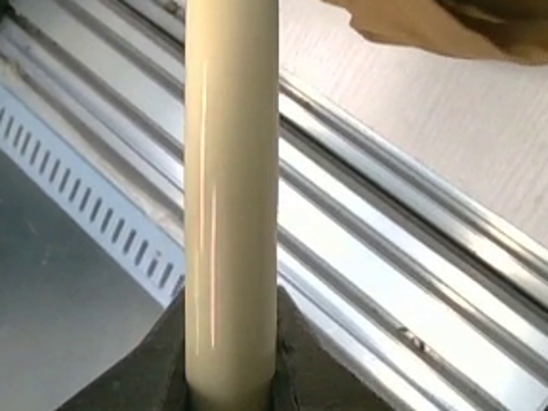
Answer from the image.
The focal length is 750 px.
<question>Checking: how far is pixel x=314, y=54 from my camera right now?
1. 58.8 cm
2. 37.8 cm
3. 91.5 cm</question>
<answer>2</answer>
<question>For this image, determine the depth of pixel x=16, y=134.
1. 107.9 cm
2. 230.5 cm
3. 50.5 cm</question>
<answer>3</answer>
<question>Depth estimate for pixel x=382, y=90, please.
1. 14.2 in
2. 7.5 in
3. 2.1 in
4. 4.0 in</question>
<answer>1</answer>
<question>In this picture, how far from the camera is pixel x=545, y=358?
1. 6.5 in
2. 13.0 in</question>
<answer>2</answer>
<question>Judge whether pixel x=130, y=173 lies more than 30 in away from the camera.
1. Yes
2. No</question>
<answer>2</answer>
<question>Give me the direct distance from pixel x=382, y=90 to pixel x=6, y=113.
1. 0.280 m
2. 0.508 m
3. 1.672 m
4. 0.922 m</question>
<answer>1</answer>
